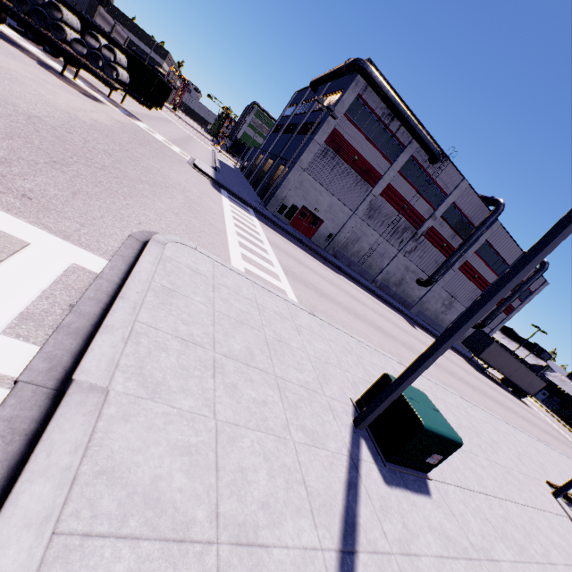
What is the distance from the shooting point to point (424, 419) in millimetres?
5051

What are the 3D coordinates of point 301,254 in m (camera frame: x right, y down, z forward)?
(1.11, -2.26, 20.33)

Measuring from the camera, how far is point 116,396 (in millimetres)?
2957

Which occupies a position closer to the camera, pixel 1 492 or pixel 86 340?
pixel 1 492

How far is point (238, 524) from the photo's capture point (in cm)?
270

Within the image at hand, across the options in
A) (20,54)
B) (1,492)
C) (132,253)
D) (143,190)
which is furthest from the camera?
(20,54)

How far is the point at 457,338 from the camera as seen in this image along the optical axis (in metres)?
4.82

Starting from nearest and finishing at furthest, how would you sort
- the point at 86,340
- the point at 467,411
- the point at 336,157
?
the point at 86,340, the point at 467,411, the point at 336,157

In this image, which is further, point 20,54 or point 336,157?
point 336,157

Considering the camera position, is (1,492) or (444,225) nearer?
(1,492)

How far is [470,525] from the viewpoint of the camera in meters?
5.28

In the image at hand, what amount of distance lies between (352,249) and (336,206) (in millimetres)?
5520

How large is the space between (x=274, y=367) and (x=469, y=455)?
698 centimetres

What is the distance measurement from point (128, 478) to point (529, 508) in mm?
10679

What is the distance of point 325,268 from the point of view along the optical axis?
22219mm

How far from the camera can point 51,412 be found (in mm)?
2650

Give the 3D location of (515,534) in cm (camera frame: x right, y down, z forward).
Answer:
(490, 530, 611)

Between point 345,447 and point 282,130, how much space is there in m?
42.0

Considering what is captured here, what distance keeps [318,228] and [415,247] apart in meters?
12.5

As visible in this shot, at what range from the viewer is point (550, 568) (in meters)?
5.85

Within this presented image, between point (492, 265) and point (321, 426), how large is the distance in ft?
142

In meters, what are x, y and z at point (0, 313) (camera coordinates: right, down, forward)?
(-3.17, 0.30, 3.17)

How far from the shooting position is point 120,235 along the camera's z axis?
6.23 meters
